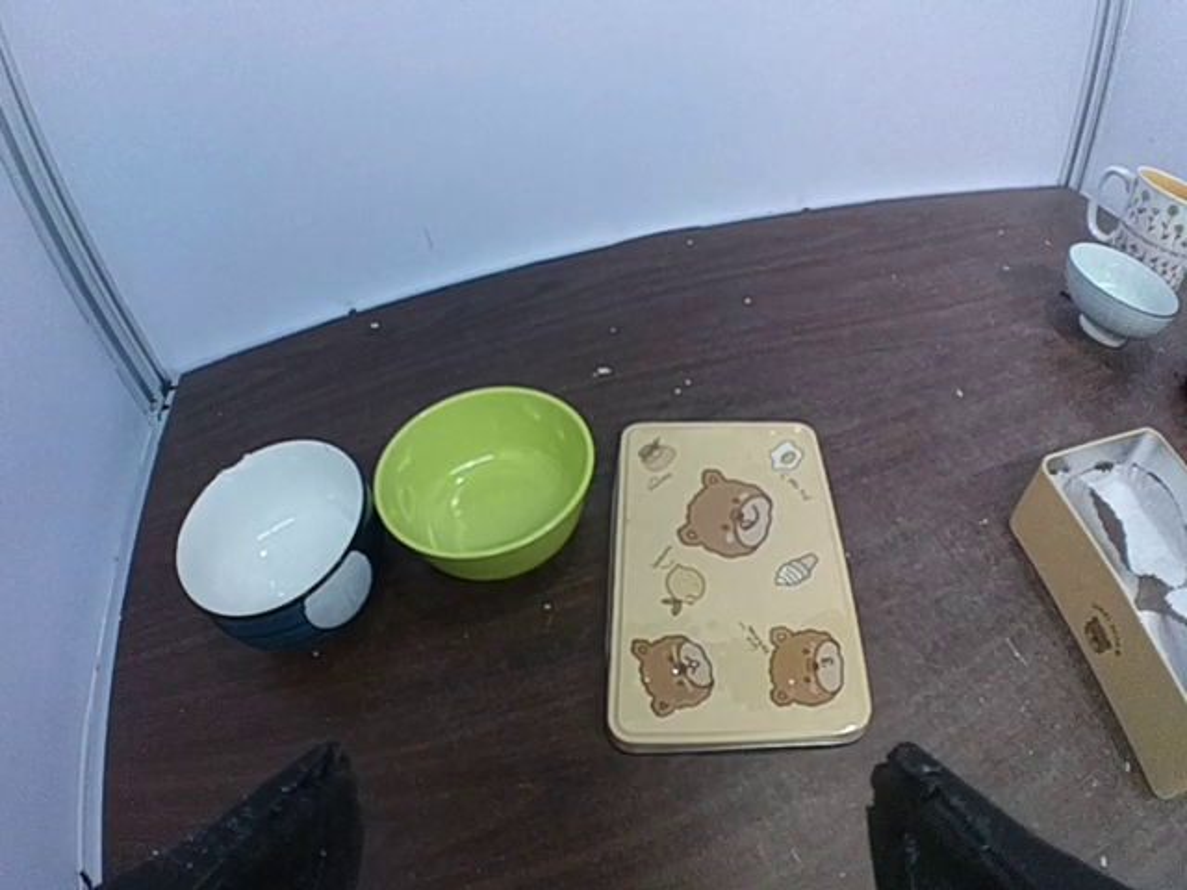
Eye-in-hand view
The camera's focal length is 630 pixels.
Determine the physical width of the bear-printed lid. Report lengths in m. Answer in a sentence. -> I'd estimate 0.116 metres.
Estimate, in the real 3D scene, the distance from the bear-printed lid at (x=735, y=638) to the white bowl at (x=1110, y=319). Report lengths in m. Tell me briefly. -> About 0.410 metres, straight-line.
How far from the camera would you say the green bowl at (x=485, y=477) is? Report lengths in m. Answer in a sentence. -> It's 0.351 metres away.
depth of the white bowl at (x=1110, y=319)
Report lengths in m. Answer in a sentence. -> I'd say 0.383 metres.
